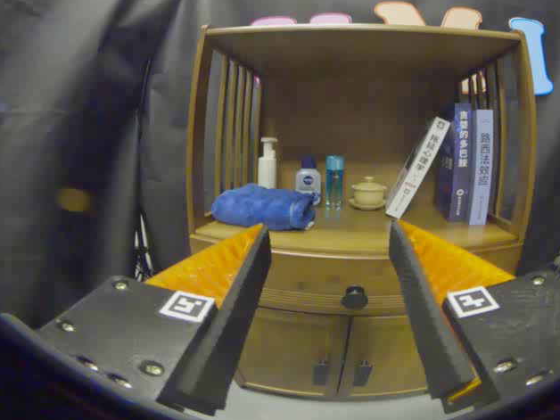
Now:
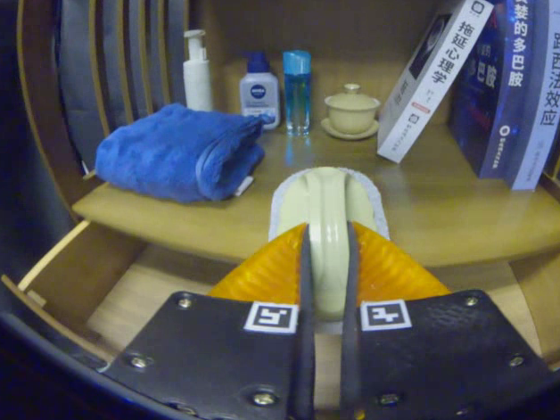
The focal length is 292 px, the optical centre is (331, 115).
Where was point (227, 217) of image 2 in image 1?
[305, 236]
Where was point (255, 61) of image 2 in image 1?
[307, 161]
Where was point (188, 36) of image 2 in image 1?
[264, 141]
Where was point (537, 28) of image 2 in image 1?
[473, 132]
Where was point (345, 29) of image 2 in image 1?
[364, 141]
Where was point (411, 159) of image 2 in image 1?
[407, 215]
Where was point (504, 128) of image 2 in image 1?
[459, 191]
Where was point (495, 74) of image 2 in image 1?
[451, 162]
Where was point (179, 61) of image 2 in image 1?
[255, 157]
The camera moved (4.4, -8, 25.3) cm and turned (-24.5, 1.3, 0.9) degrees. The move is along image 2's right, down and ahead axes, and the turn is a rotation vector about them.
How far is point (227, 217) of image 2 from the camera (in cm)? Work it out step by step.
Same point in image 1: (305, 236)
Lens distortion: too large to triangulate
Depth by eye ~ 24.6 cm
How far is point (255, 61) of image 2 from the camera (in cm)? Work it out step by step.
Same point in image 1: (307, 161)
Lens distortion: too large to triangulate
Depth by eye ~ 42.8 cm
